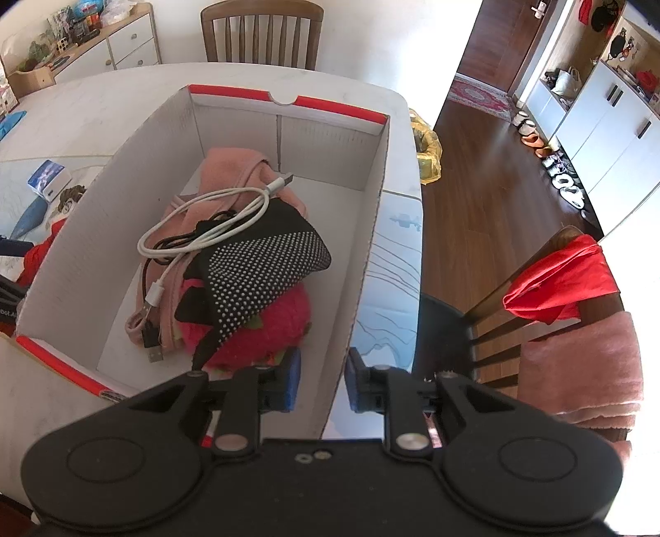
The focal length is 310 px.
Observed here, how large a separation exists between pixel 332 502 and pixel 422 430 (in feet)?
0.093

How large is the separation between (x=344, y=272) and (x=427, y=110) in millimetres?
1220

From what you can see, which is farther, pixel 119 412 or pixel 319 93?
pixel 319 93

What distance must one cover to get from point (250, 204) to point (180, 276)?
80mm

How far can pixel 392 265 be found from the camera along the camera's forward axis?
0.980 ft

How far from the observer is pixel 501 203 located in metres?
1.445

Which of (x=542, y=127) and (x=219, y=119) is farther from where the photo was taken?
(x=542, y=127)

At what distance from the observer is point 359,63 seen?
0.997 meters

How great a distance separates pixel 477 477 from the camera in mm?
43

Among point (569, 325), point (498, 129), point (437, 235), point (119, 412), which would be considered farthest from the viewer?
point (498, 129)

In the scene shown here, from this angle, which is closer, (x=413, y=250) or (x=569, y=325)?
(x=413, y=250)

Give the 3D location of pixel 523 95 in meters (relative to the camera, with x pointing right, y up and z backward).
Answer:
(1.839, 1.741, -1.993)

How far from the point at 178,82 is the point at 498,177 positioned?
5.745 feet

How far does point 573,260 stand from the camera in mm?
349

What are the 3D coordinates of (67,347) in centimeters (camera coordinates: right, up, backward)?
(-20.7, -5.2, -17.8)

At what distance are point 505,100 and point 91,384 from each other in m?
3.196

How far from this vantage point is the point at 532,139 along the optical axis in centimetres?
180.8

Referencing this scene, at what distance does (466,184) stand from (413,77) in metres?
0.679

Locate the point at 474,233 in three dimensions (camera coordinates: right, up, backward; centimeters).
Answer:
(70.8, 23.7, -131.0)

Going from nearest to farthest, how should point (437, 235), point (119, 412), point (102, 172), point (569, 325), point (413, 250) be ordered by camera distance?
point (119, 412) → point (102, 172) → point (413, 250) → point (569, 325) → point (437, 235)

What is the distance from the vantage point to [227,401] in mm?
72

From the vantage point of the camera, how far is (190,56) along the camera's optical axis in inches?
39.14

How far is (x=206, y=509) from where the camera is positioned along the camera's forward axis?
0.038 meters
